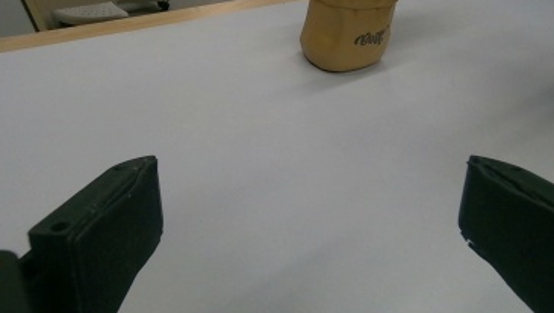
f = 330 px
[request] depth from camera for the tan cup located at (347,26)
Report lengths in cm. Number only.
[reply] 27.8
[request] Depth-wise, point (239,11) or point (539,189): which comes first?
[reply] point (539,189)
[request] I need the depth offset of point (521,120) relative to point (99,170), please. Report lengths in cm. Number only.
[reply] 5.7
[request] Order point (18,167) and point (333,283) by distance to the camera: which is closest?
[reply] point (333,283)
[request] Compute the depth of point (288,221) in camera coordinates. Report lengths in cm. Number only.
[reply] 18.7
